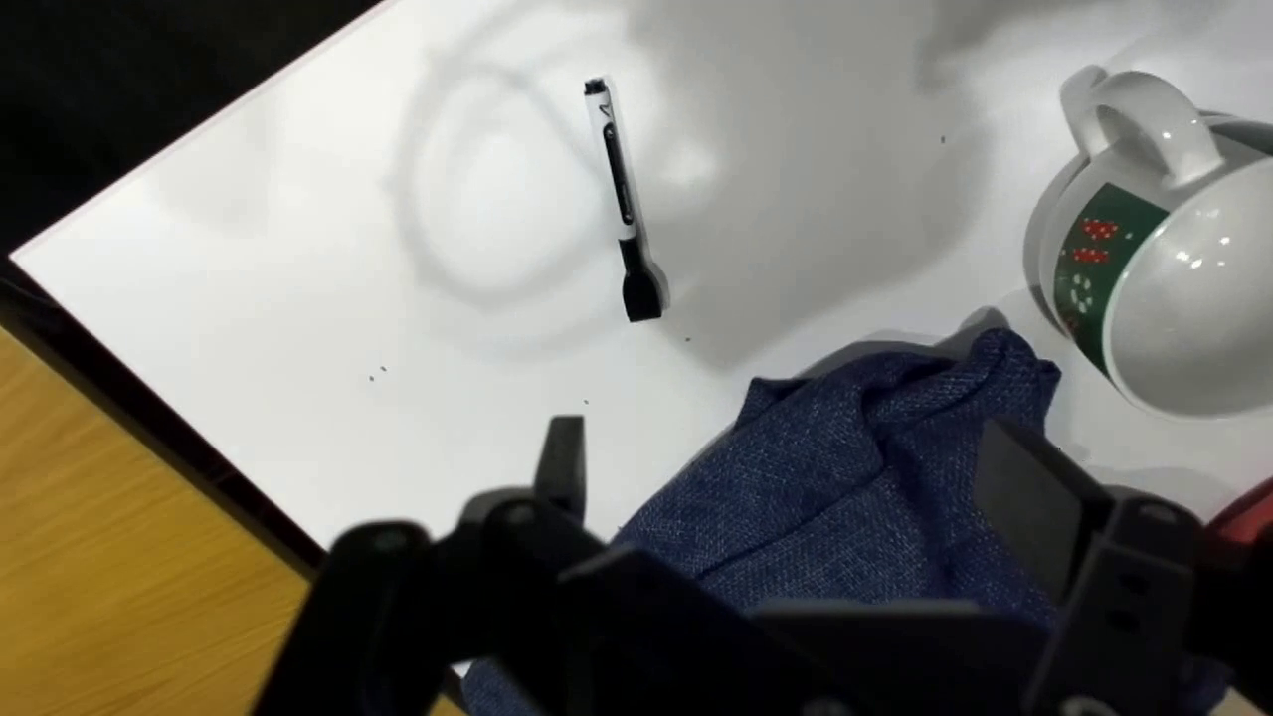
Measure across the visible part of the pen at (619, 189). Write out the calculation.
Real size: about 12.2 cm
Edges: (595, 79), (647, 319)
Apparent size = sqrt((647 - 595)^2 + (319 - 79)^2) = 246 px
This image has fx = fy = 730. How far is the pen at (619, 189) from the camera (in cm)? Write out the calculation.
Distance = focal length * real size / apparent size = 730 * 12.2 / 246 = 36.2 cm
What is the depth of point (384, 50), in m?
0.321
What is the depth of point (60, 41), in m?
1.004
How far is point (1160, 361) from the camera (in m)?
0.343
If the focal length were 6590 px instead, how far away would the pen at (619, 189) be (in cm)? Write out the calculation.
Distance = focal length * real size / apparent size = 6590 * 12.2 / 246 = 326.8 cm
